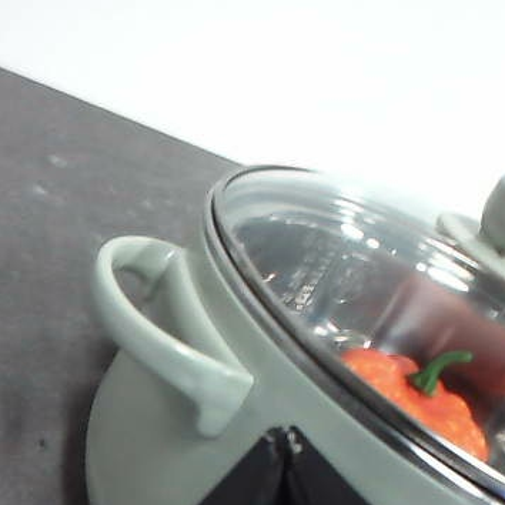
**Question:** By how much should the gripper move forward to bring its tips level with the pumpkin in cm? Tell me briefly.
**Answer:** 13.1 centimeters.

